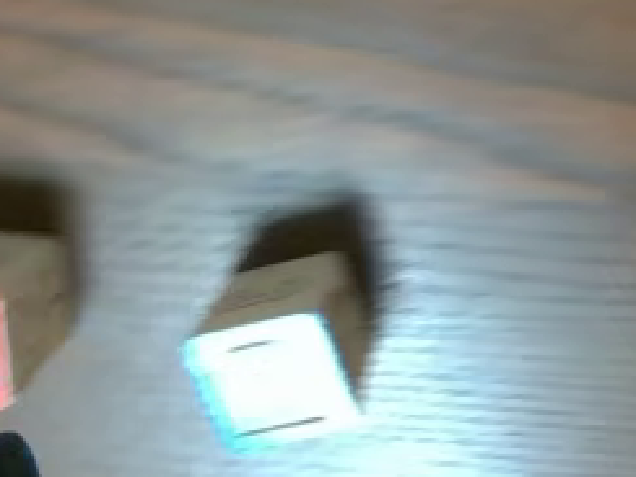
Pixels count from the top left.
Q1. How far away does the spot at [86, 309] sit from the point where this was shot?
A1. about 225 mm

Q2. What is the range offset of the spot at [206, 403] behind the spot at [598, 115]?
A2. about 51 mm

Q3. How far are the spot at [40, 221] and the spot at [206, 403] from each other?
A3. about 62 mm

